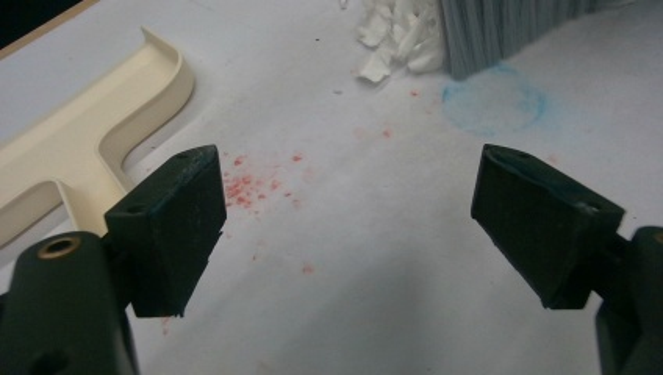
(1) narrower than 2 centimetres, the faint blue stain at (493,105)? Reply YES or NO.
Solution: NO
(2) Distance of the faint blue stain at (493,105) from the lens? Tell me briefly.
Solution: Approximately 15.8 centimetres.
